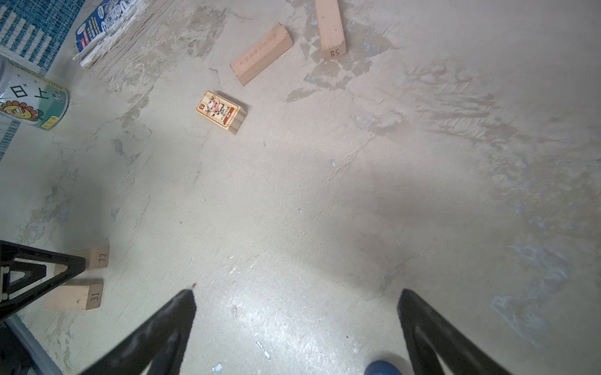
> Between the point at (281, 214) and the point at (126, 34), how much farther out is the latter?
12.6 cm.
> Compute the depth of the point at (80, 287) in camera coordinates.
24.9 cm.
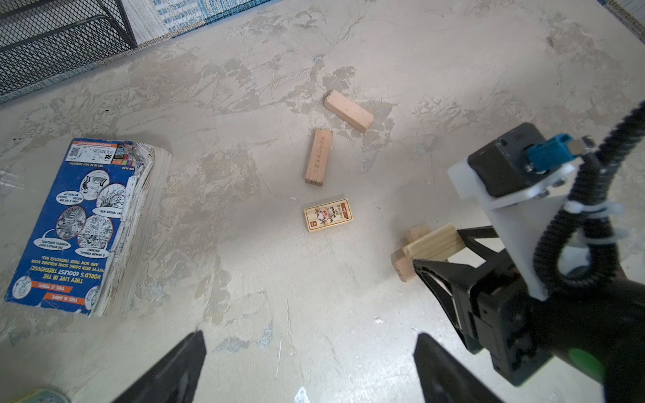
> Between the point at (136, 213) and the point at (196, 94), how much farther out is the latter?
8.0 cm.
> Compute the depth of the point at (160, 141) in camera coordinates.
33.7 cm.
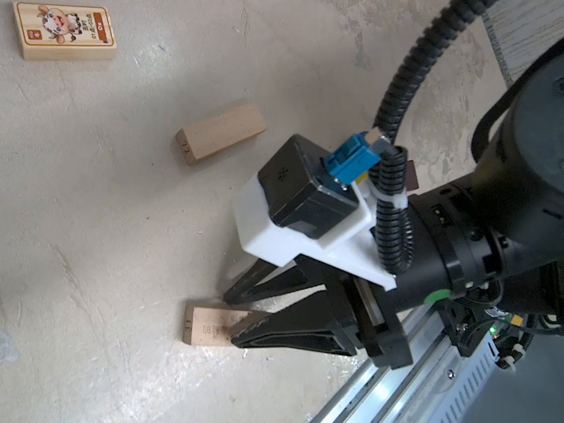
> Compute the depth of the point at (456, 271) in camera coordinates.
20.5 cm.
